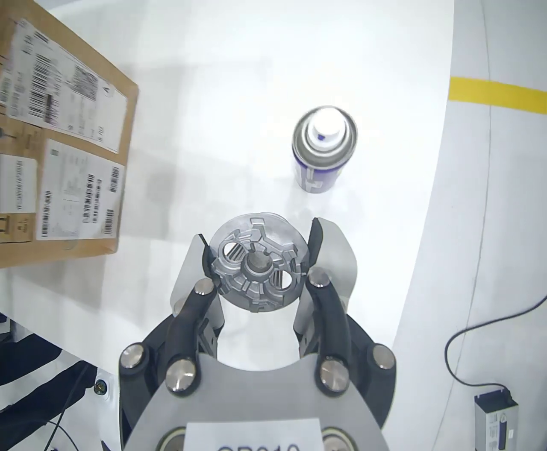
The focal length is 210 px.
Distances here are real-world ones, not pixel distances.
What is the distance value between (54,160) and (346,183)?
0.305 metres

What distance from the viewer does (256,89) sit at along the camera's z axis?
0.791ft

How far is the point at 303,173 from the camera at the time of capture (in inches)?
6.67

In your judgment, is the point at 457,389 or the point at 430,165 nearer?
the point at 430,165

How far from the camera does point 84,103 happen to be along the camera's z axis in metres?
0.212

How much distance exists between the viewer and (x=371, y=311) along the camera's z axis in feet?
0.715

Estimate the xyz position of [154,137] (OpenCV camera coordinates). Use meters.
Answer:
(-0.149, -0.117, 0.269)

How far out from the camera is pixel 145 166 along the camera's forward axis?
272 millimetres

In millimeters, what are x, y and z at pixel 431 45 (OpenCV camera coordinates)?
(184, -200, 201)

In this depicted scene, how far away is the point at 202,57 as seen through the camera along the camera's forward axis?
0.833ft

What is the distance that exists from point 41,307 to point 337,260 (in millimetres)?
467

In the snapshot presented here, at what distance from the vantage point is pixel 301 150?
138 millimetres

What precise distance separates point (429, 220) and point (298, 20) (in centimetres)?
77.5

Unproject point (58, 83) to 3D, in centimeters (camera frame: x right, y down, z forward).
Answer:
(-20.4, -14.2, 18.3)

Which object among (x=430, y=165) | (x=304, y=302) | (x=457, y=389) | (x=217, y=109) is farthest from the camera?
(x=457, y=389)

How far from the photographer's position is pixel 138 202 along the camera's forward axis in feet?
0.902

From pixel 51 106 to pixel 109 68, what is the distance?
0.087 metres

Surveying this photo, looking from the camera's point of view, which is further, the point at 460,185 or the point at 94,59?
the point at 460,185

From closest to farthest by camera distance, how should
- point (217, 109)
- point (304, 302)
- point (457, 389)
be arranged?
point (304, 302) → point (217, 109) → point (457, 389)

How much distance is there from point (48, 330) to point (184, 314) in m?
0.418

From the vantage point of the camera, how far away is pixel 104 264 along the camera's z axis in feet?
0.942

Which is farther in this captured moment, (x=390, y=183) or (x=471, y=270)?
(x=471, y=270)

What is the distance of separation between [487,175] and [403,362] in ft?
2.449
